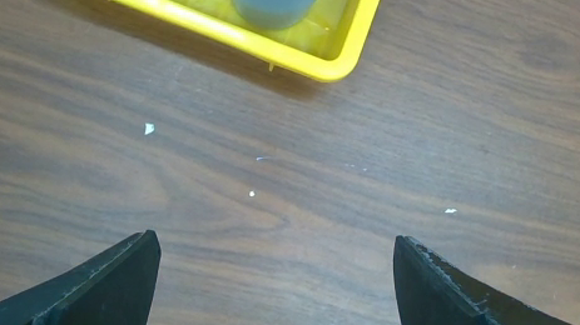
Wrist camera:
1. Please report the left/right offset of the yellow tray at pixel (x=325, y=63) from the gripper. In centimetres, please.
2.4 centimetres to the right.
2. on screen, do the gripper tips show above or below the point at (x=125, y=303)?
Above.
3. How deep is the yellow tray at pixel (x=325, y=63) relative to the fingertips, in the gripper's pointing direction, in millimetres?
About 167 millimetres.
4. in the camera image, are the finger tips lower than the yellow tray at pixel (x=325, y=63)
Yes.
